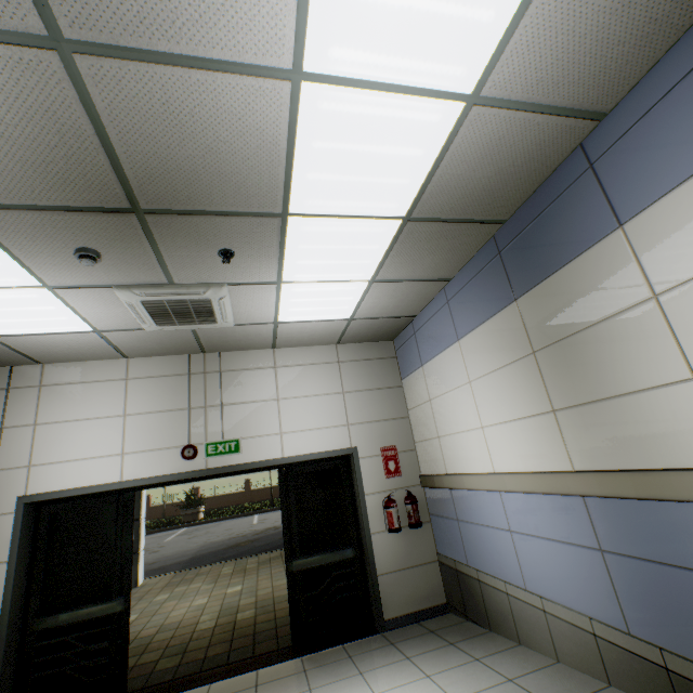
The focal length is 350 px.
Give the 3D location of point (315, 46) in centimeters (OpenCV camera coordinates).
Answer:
(-14, -140, 161)

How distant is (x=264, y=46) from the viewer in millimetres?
1582

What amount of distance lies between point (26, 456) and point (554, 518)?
5.77 m

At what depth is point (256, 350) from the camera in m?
5.30

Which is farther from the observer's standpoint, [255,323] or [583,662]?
[255,323]

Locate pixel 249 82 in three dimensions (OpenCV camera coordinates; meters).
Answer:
(-0.48, -1.31, 1.72)

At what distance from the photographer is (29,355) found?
14.0 ft

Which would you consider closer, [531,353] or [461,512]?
[531,353]

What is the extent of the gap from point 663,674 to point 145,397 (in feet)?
18.1

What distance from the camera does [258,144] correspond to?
2.04m

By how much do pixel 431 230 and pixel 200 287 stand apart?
7.34 feet

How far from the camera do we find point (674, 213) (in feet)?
6.32

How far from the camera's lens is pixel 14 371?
4500mm

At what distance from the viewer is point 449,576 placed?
14.9 ft

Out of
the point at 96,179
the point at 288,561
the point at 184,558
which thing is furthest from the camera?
the point at 184,558

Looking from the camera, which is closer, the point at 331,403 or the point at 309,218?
the point at 309,218

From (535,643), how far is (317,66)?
15.4 feet

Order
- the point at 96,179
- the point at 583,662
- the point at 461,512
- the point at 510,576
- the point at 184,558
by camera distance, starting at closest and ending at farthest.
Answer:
the point at 96,179 → the point at 583,662 → the point at 510,576 → the point at 461,512 → the point at 184,558

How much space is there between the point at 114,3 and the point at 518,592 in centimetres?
491

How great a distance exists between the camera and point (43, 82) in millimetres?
1588

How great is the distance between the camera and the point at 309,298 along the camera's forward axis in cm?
396

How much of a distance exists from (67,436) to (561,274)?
5704 mm

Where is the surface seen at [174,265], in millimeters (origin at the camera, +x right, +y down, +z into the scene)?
(-1495, -703, 3018)
